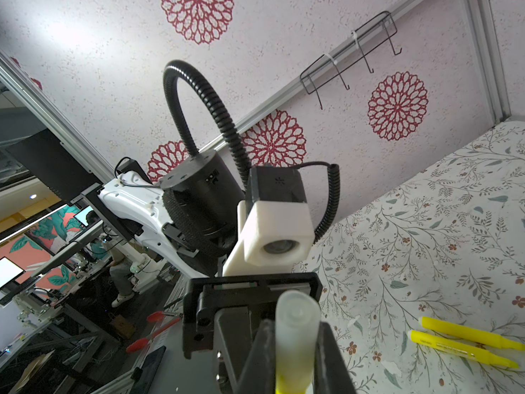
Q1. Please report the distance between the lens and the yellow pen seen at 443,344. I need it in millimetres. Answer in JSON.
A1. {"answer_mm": 328}

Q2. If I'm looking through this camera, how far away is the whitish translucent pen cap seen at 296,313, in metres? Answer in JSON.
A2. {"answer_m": 0.085}

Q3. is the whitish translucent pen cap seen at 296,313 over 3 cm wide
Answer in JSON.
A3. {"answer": false}

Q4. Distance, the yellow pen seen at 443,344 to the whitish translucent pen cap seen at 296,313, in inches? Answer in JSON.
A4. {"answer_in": 13.7}

